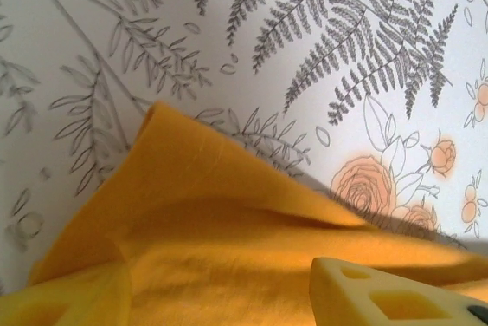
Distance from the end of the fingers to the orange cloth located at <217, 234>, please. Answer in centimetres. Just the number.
1.3
